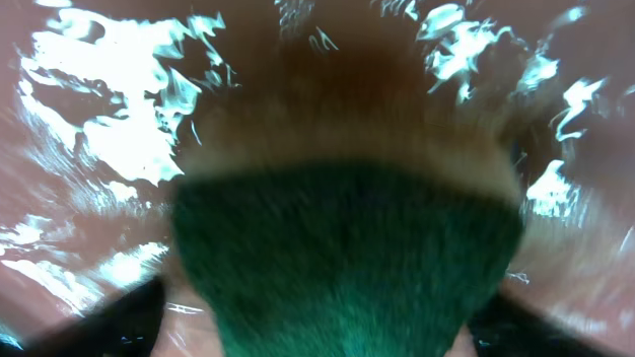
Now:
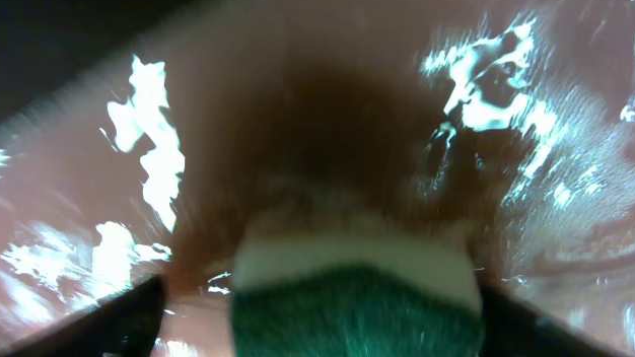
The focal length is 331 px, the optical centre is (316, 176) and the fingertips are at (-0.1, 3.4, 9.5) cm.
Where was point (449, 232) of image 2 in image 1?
[485, 123]
